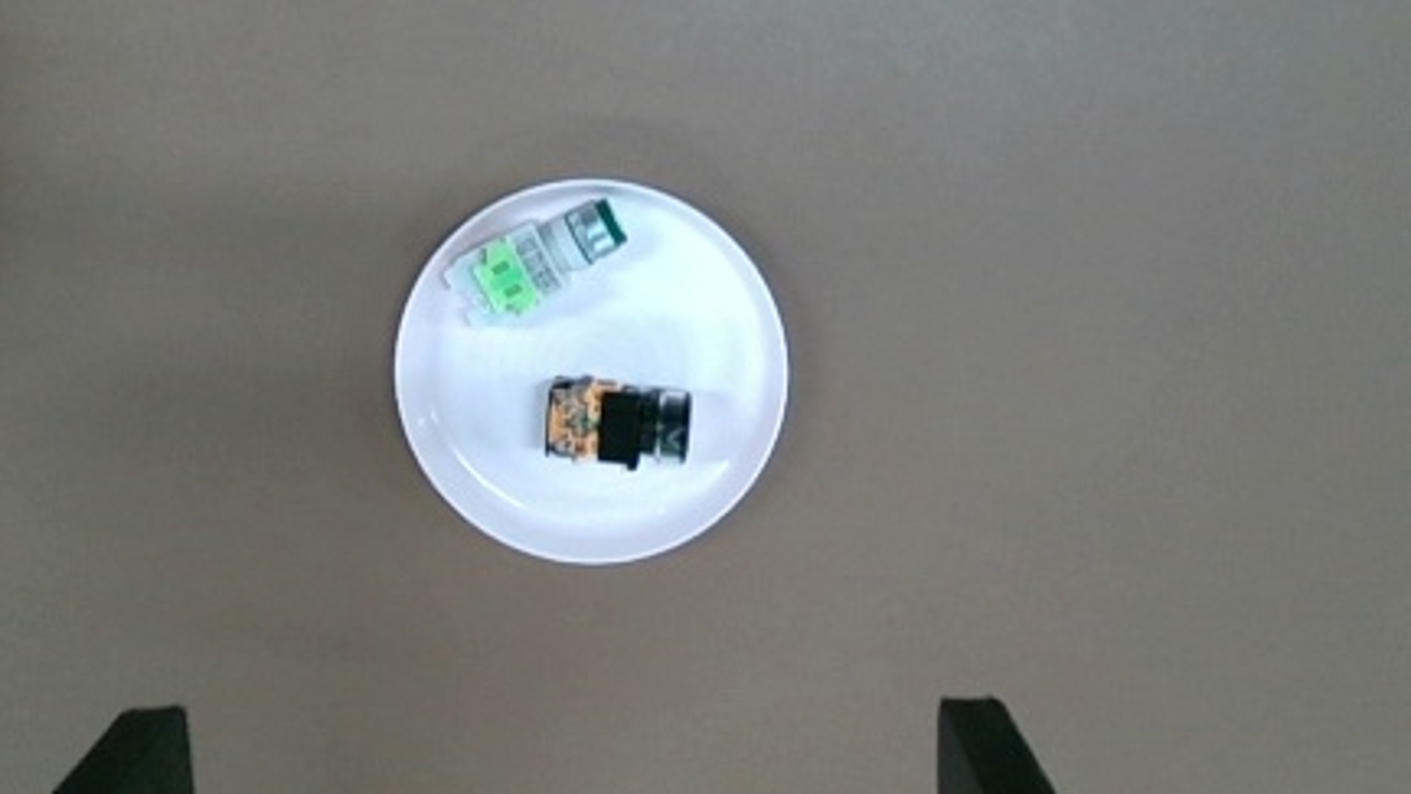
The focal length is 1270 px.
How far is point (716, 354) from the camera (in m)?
0.605
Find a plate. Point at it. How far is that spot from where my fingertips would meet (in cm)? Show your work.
Where the fingertips would meet: at (564, 726), depth ≈ 16.4 cm
Plate: at (674, 312), depth ≈ 60.3 cm
Ahead = object depth - fingertip depth = 60.3 - 16.4 = 43.9 cm
Right of the fingertips ≈ 2.3 cm
Down from the fingertips ≈ -3.8 cm
Straight-line distance = √(ahead² + right² + down²) = √(43.9² + 2.3² + (-3.8)²) = 44.1 cm
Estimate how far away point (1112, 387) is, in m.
0.607
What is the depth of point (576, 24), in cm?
58.7
